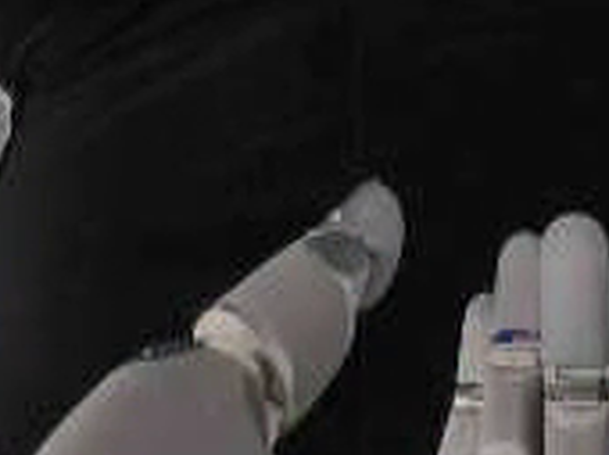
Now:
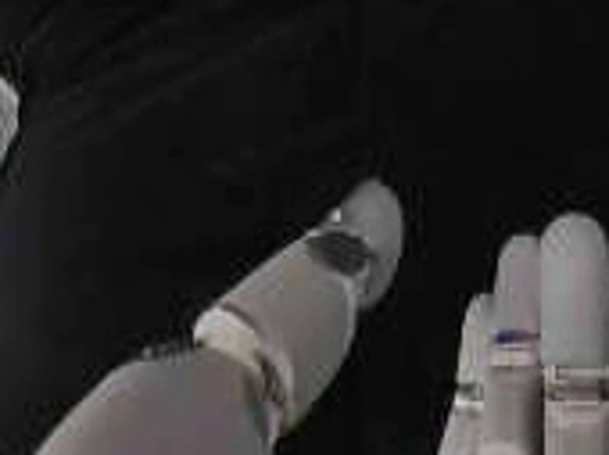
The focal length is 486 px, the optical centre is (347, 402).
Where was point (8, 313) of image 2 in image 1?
[7, 314]
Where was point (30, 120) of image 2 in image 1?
[26, 121]
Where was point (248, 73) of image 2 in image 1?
[242, 69]
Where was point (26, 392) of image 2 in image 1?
[26, 392]
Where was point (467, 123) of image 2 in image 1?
[458, 110]
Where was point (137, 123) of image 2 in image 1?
[132, 122]
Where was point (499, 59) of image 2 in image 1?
[489, 46]
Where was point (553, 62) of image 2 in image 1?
[543, 48]
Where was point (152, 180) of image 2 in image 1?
[147, 178]
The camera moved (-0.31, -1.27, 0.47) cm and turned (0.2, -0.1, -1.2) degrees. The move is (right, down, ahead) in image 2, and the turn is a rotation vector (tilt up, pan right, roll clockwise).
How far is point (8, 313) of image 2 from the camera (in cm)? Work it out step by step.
Match in image 1: (7, 314)
Lens distortion: too large to triangulate
Depth ≈ 106.3 cm
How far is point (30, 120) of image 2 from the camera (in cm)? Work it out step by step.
Match in image 1: (26, 121)
Lens distortion: too large to triangulate
Depth ≈ 130.6 cm
